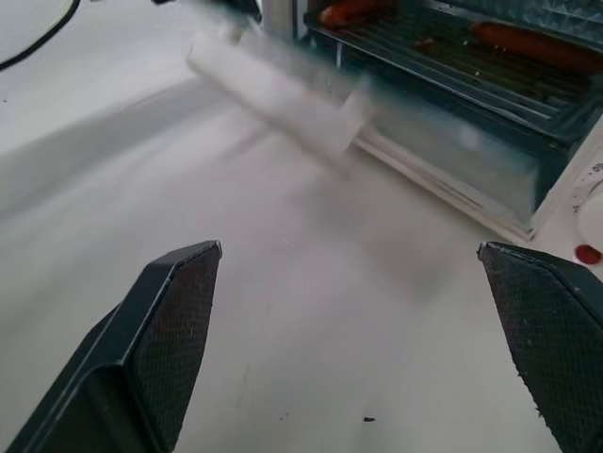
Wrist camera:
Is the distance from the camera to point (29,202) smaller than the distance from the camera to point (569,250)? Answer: No.
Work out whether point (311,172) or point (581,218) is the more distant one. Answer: Point (311,172).
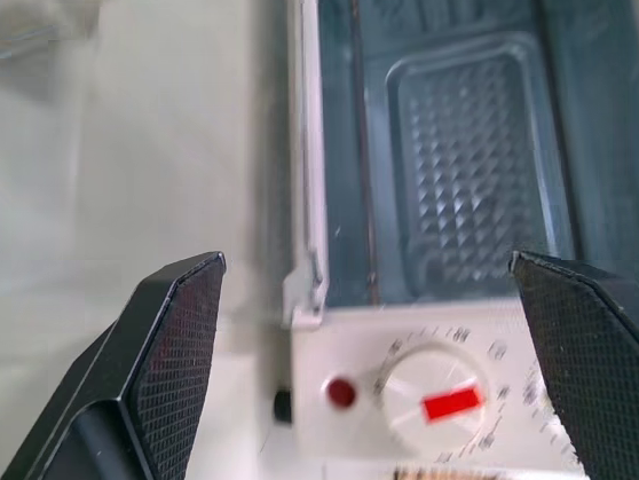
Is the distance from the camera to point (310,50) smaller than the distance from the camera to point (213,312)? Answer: No.
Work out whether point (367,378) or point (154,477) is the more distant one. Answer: Point (367,378).
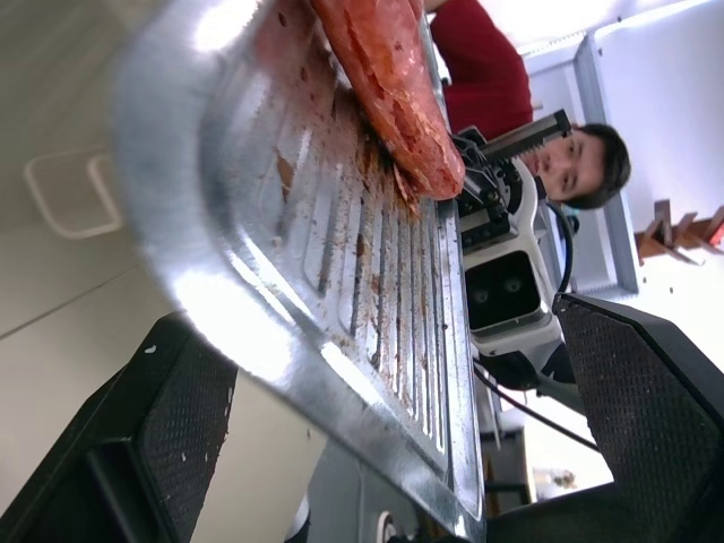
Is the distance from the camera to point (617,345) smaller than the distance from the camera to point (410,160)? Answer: Yes.
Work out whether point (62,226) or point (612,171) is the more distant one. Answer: Point (612,171).
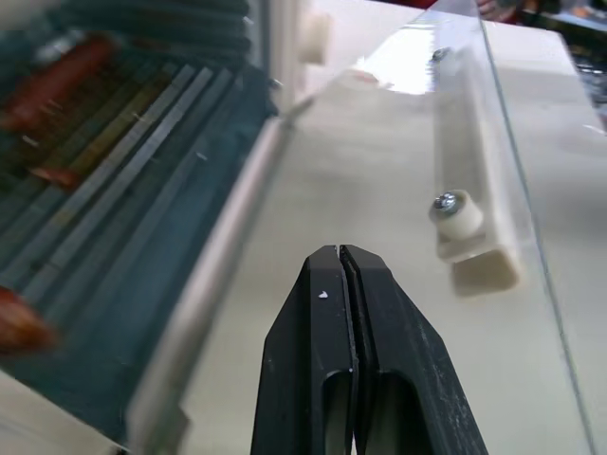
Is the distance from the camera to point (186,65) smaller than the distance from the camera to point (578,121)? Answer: Yes.
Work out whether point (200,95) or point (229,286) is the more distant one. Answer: Point (200,95).
